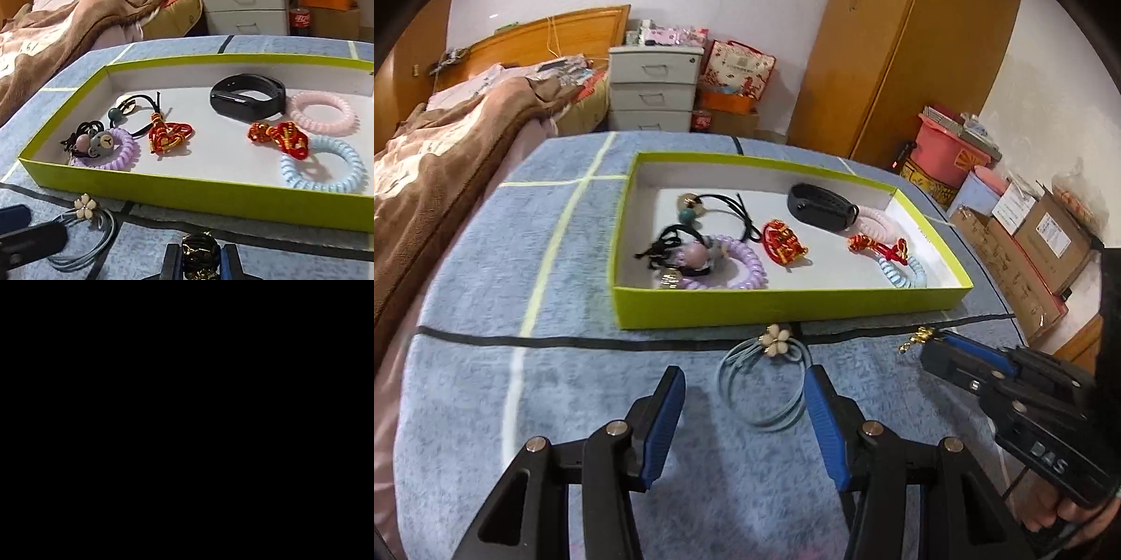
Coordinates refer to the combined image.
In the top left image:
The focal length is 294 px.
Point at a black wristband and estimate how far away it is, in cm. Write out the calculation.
Pixel: (246, 97)
Opposite edges: (209, 98), (286, 98)
Size in the image = 286 − 209 = 77 px
Physical size ≈ 6.1 cm
Distance = focal length × physical size / size in the image = 294 × 6.1 / 77 = 23.3 cm
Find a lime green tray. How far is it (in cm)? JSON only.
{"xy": [225, 197], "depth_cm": 15.4}
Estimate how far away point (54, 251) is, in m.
0.146
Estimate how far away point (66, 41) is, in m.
0.730
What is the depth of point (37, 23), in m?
1.217
